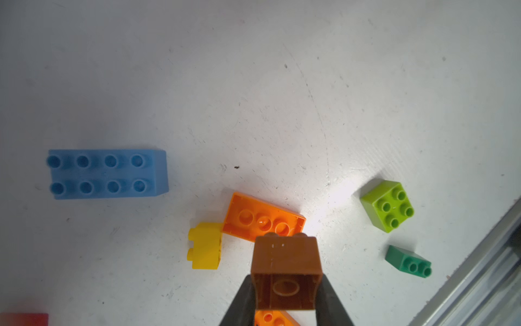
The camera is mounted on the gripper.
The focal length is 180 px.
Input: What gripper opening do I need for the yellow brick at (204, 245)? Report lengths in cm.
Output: 2.2 centimetres
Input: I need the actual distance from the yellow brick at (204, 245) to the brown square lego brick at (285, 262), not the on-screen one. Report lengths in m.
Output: 0.089 metres
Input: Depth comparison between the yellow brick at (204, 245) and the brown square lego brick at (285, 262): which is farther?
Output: the yellow brick
